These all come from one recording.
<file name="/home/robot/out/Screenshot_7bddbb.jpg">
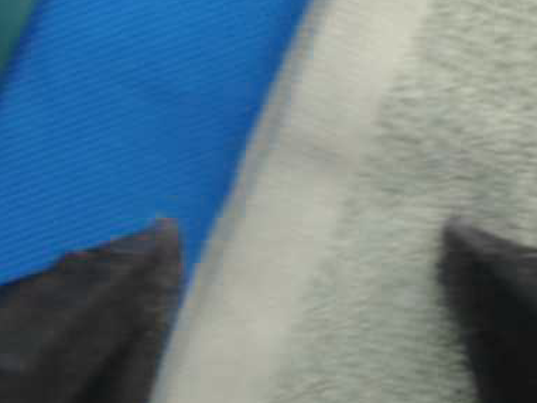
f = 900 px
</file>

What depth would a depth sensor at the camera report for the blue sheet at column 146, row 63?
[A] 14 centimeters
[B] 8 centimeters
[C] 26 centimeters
A
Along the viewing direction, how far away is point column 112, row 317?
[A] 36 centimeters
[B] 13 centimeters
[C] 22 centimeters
B
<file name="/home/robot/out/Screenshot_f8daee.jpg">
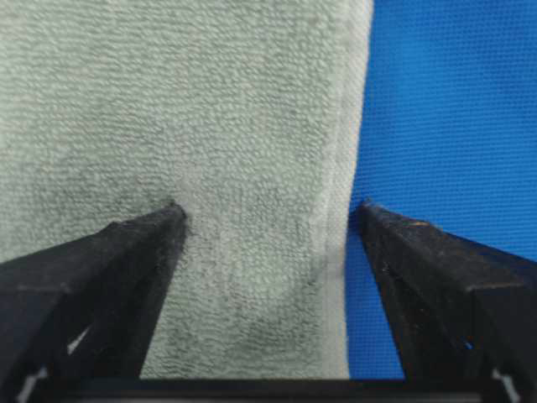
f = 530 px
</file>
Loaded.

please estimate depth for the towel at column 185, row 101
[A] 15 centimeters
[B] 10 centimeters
A
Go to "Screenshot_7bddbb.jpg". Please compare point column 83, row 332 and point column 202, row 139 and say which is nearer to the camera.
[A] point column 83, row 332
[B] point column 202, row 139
A
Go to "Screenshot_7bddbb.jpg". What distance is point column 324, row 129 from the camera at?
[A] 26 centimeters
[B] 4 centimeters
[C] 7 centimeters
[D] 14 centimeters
D
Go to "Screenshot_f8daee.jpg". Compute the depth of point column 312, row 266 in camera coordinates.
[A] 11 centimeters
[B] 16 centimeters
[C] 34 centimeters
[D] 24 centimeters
B
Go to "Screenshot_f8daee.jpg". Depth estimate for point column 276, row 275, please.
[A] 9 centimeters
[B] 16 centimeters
B
